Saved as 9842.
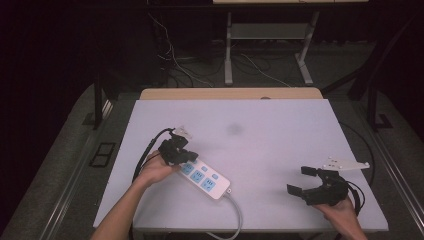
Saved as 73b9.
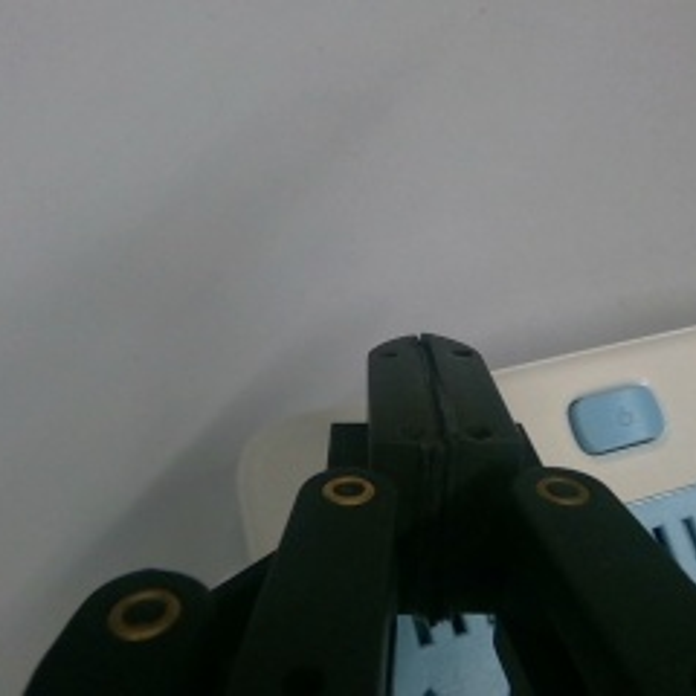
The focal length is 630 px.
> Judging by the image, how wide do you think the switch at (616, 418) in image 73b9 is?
1.2cm
